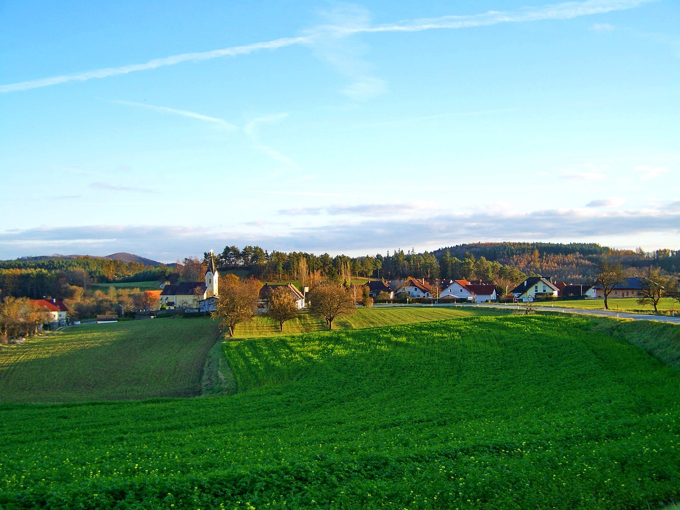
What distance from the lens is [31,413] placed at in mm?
25391

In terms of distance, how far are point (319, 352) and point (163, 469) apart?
26.9 m

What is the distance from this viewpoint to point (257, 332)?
58.2m

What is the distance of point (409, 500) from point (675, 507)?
657 cm

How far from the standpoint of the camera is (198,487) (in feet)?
40.7

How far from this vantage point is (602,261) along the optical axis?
65.9 meters

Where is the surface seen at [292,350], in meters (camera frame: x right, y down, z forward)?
(-4.39, 8.91, 42.03)

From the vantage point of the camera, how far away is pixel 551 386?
25.2 metres

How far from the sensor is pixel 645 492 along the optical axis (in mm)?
12133

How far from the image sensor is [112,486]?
1195 cm

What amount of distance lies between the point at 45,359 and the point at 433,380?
40656 mm

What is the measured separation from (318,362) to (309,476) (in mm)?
23828

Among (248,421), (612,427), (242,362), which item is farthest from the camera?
(242,362)

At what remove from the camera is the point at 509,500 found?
11930mm

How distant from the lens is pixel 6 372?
41.8 meters

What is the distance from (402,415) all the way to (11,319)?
6394cm

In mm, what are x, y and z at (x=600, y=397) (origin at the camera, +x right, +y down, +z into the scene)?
(12450, 6803, 21547)

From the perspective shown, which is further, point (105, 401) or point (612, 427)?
point (105, 401)

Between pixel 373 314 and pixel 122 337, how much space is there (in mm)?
35409

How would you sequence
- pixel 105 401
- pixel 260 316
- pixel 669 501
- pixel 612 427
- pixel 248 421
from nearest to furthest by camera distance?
pixel 669 501 → pixel 612 427 → pixel 248 421 → pixel 105 401 → pixel 260 316

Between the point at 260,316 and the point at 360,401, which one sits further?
the point at 260,316

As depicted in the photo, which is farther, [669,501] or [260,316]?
[260,316]

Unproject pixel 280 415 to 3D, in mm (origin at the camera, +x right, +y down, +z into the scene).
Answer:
(-3098, 8302, 23328)
